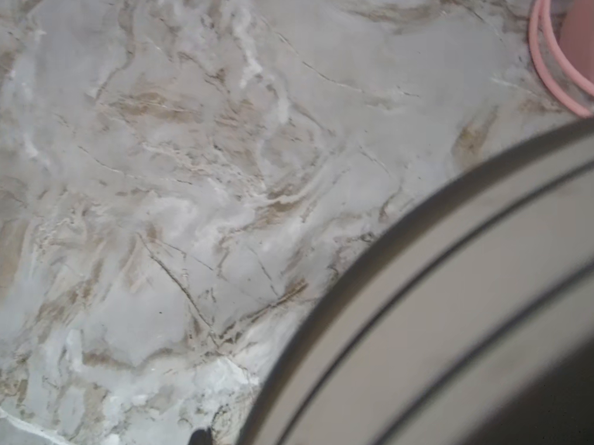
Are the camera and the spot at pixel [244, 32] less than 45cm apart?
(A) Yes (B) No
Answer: (A)
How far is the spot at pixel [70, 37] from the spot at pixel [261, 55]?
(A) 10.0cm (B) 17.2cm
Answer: (B)
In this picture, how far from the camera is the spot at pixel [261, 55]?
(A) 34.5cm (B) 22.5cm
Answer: (A)
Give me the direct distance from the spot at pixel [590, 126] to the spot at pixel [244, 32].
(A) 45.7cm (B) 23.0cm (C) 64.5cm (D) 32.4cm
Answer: (D)
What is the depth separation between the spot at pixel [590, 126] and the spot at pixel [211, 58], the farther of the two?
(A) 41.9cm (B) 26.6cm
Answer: (B)
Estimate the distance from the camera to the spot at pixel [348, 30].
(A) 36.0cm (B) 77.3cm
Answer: (A)
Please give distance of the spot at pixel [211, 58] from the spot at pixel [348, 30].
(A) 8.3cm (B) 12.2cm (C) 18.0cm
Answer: (B)
